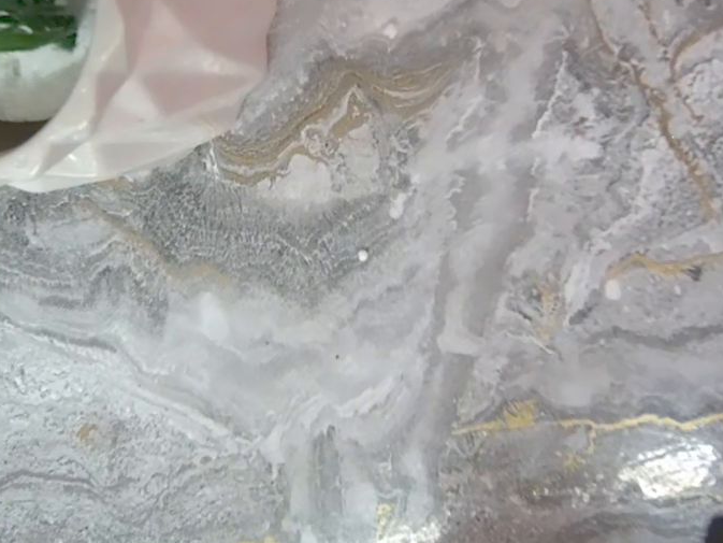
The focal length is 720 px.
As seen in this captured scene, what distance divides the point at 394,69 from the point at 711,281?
0.329 feet

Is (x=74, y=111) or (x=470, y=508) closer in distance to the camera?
(x=74, y=111)

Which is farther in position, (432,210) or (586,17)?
(432,210)

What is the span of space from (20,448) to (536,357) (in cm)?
18.8

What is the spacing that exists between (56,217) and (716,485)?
0.708ft

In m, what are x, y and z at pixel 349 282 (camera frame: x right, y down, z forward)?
(-0.004, 0.002, 0.224)

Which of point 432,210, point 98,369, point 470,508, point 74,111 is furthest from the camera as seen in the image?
point 98,369

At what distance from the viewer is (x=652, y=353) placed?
0.206 m

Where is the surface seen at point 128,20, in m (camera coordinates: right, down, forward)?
(-0.047, -0.048, 0.140)

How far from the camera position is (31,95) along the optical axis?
0.548 ft

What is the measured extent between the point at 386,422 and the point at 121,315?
3.74 inches

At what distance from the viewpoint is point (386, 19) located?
201 millimetres

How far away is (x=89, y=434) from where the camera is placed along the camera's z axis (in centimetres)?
26.4

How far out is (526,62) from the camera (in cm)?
19.4

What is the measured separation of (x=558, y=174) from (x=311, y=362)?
0.306ft

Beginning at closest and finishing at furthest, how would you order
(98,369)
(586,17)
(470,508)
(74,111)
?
(74,111)
(586,17)
(470,508)
(98,369)

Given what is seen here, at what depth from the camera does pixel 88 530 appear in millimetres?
274

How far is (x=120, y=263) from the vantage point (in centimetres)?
24.4

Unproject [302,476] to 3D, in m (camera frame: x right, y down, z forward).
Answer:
(-0.019, 0.059, 0.245)

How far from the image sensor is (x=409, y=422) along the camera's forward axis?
0.756 feet

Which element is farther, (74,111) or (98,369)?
(98,369)

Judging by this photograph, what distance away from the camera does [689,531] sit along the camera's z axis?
0.710 ft

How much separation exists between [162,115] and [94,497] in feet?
0.516
